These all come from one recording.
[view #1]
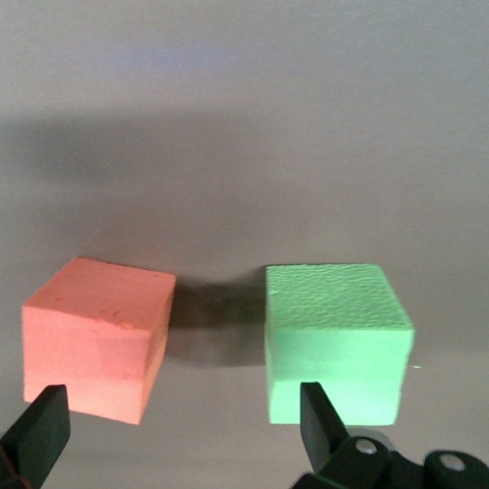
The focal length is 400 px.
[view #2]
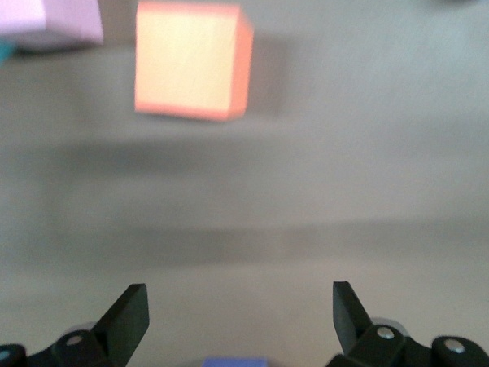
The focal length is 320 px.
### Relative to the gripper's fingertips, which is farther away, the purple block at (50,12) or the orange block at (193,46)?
the purple block

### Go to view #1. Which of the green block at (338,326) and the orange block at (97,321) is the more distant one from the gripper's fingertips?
the green block

